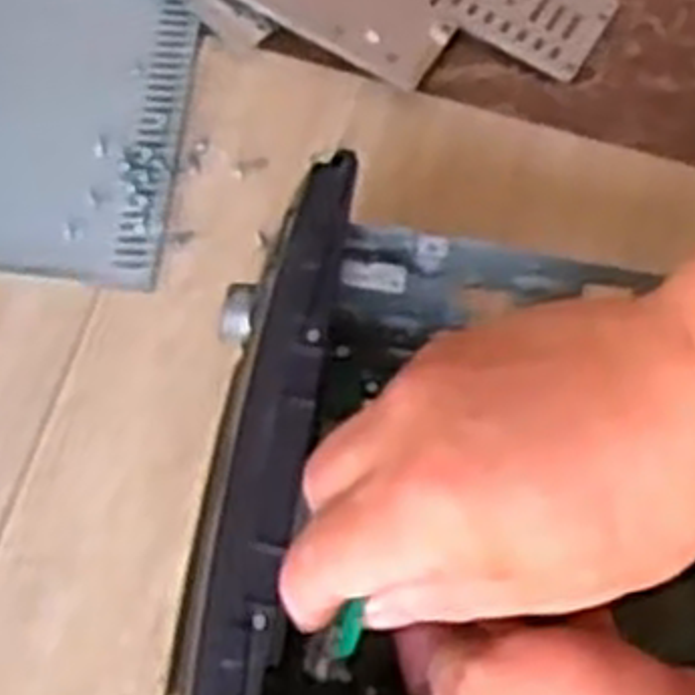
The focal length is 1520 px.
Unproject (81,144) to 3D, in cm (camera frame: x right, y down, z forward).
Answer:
(-10.9, -8.3, 61.6)

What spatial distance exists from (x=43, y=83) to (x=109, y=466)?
0.17 metres

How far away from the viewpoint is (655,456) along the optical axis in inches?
14.02

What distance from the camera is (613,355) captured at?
0.37m

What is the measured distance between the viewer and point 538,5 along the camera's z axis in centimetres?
64.8

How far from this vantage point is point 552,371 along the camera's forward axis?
1.219 feet

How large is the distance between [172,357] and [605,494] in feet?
0.86

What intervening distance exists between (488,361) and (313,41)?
0.30 meters

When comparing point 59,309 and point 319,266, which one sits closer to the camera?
point 319,266

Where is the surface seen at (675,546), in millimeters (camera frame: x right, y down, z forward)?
(78, 47, 370)

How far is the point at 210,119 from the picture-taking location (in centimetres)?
62.4

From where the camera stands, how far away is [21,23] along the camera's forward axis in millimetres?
639

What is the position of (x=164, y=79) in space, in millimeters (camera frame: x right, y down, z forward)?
(-77, -113, 631)

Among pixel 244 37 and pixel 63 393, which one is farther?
pixel 244 37

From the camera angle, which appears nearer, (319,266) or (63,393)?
(319,266)

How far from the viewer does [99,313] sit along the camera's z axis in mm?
589

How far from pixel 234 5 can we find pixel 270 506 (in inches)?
10.91

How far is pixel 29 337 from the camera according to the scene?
0.58m

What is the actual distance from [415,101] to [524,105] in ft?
0.15

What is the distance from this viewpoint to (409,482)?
362mm

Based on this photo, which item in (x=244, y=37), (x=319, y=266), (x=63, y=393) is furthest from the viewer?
(x=244, y=37)

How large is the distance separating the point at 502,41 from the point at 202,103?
5.17 inches

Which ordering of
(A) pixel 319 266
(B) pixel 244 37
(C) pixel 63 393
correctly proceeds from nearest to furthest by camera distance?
(A) pixel 319 266 → (C) pixel 63 393 → (B) pixel 244 37
